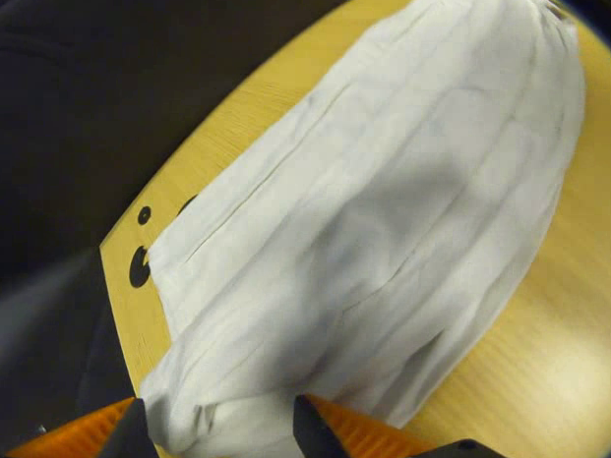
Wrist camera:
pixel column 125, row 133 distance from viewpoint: 26 centimeters.
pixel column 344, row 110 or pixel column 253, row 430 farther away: Pixel column 344, row 110.
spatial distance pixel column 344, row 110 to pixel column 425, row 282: 16 centimeters.
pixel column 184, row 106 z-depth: 29 centimeters.
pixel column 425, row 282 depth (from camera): 14 centimeters.
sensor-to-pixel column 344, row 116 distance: 23 centimeters.
